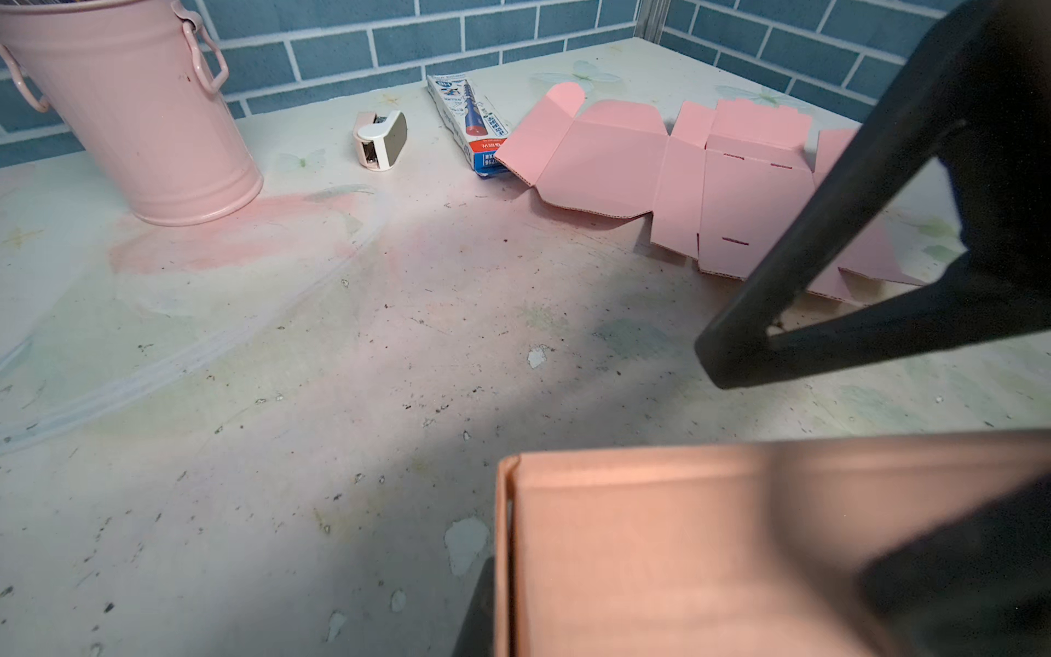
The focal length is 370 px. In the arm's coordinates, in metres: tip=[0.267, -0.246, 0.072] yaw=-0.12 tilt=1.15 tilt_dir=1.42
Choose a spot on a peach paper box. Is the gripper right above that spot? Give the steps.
Peach paper box: pixel (724, 181)
Where the gripper would land: (496, 611)
Error right in the picture ~ 0.208 m
Error up in the picture ~ 0.315 m
Picture right, in the arm's axes = (cos(yaw), sin(yaw)) = (cos(-0.12), sin(-0.12)) = (0.993, -0.120)
Picture up, in the arm's axes = (-sin(yaw), cos(yaw)) = (0.120, 0.993)
Move = error right * picture right + error up * picture up = 0.208 * (0.993, -0.120) + 0.315 * (0.120, 0.993) = (0.244, 0.288) m
New position = tip + move = (0.267, -0.246) + (0.244, 0.288) = (0.511, 0.042) m
Length of the move = sqrt(0.244**2 + 0.288**2) = 0.377 m
Lined up (within 0.02 m)? 0.377 >= 0.02, so no
